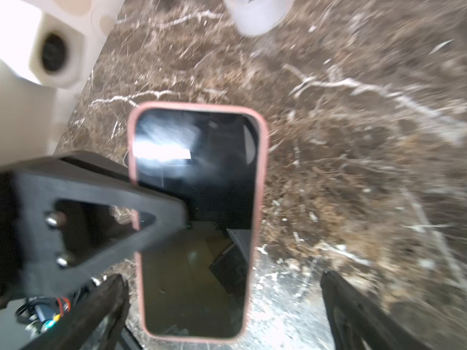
the pink phone case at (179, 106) gripper-relative location = Left 2.2 centimeters, then up 6.8 centimeters, then forward 4.5 centimeters.
